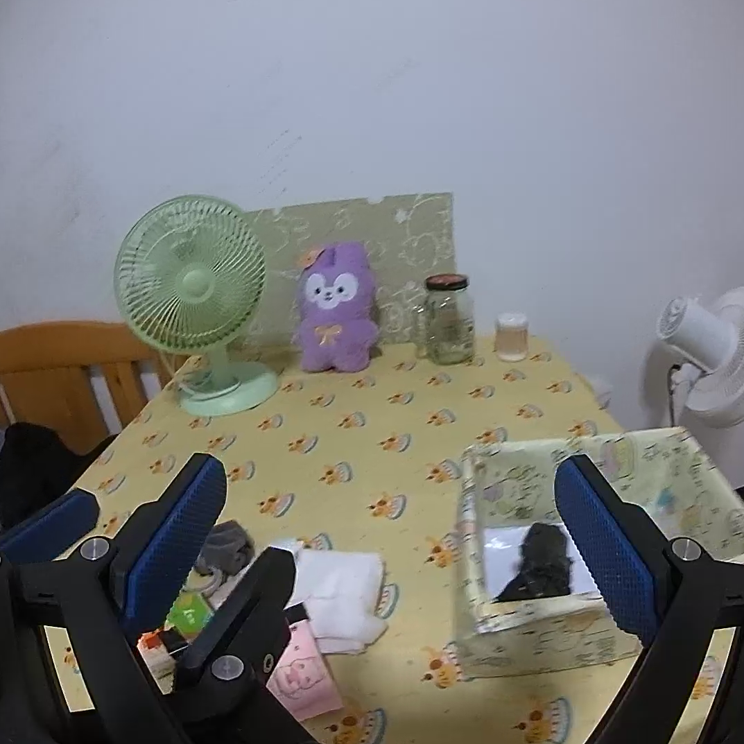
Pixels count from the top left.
**How long is the purple plush at pixel (337, 330) at its longest point (centimeters)? Just the number.**
22.5

**Which is nearer to the camera, would you say: the patterned fabric box at pixel (661, 471) or the white fan at pixel (730, 342)?**
patterned fabric box

**Measure the width of the purple plush at pixel (337, 330) from the image. Report lengths in centimeters. Just the number.**
12.5

